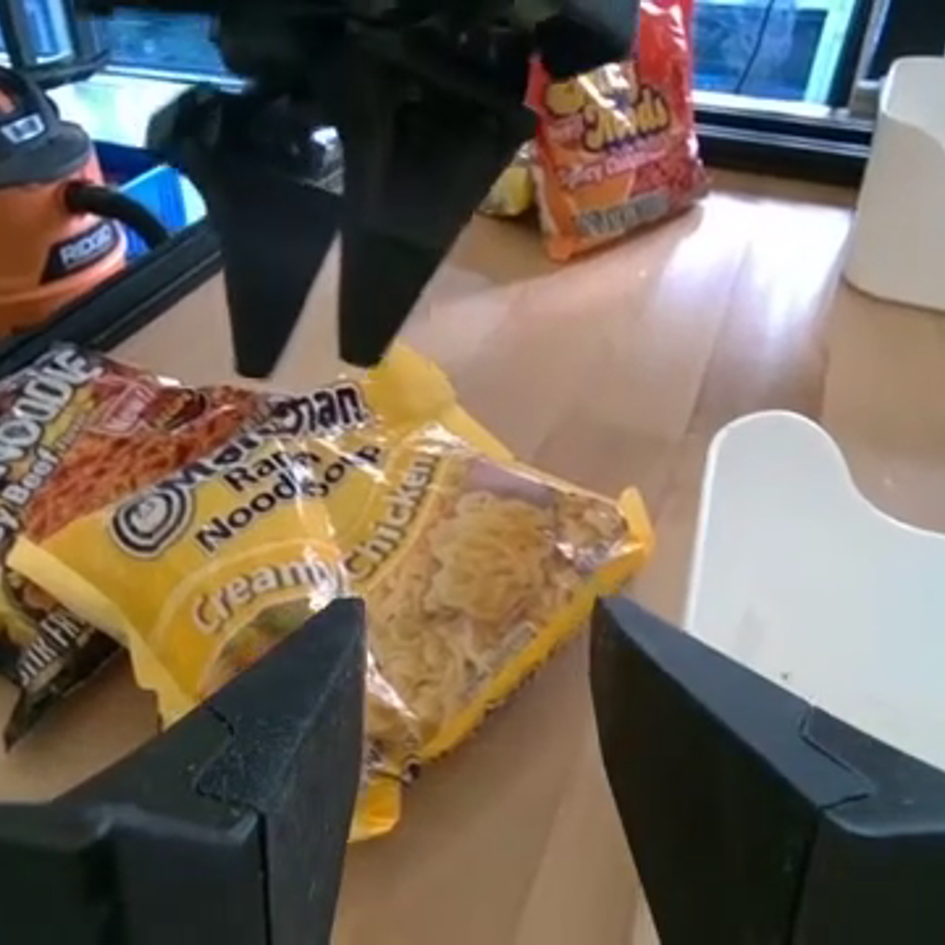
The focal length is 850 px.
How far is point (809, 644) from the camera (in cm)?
20.9
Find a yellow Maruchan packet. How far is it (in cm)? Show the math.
Location: (363, 497)
Edge pixels: (228, 442), (498, 702)
Apparent span = √((498 - 228)² + (702 - 442)²) = 375 px
Real span ≈ 9.9 cm
Depth = focal length × real span / apparent span = 850 × 9.9 / 375 = 22.4 cm
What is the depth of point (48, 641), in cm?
22.0
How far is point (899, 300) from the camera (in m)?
0.41
